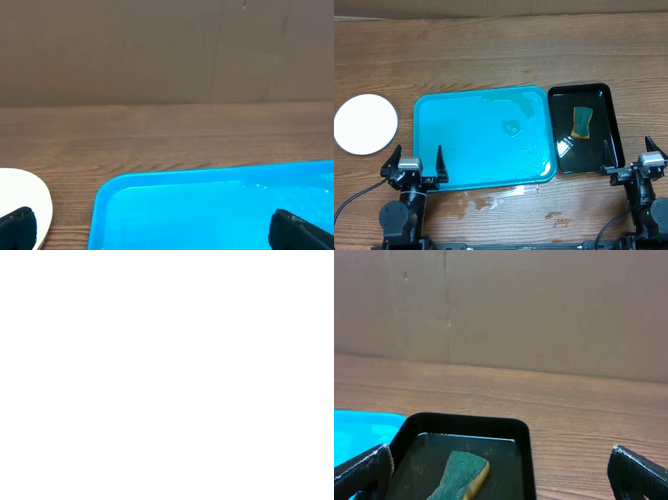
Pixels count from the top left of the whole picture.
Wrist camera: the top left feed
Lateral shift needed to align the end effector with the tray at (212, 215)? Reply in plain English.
0.074 meters to the right.
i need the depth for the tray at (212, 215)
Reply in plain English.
About 0.300 meters.
